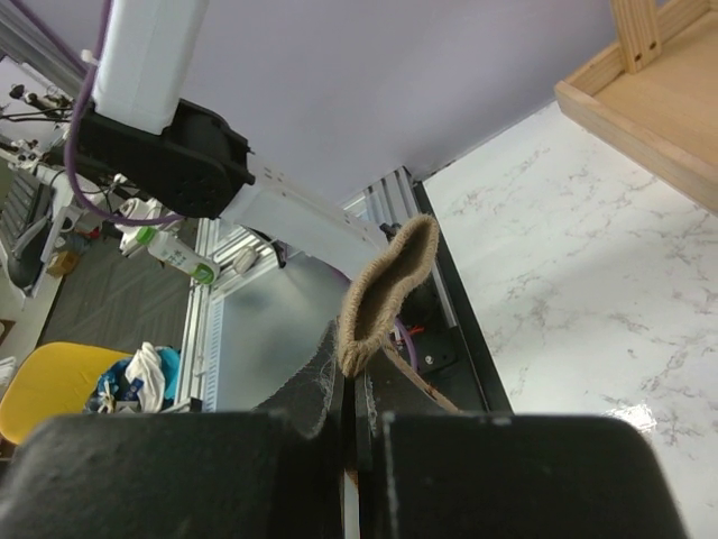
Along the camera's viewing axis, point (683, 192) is 50 cm out.
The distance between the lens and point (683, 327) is 44 cm.
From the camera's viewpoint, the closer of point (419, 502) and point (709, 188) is point (419, 502).
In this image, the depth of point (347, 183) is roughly 85 cm.
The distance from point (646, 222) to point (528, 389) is 24 cm.
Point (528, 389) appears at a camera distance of 50 cm.
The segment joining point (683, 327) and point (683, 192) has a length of 17 cm.
